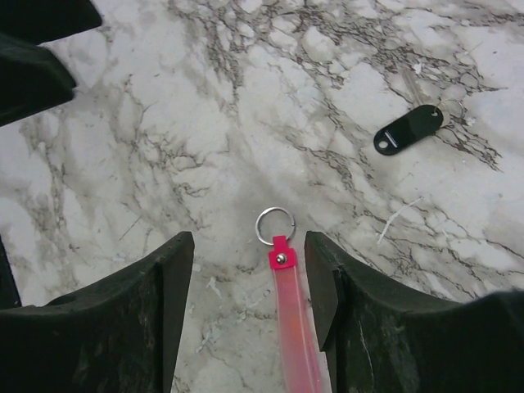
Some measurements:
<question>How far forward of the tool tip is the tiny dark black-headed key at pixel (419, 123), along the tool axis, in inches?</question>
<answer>About 4 inches.</answer>
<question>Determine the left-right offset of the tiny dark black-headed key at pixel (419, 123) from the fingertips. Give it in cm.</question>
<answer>Right by 12 centimeters.</answer>
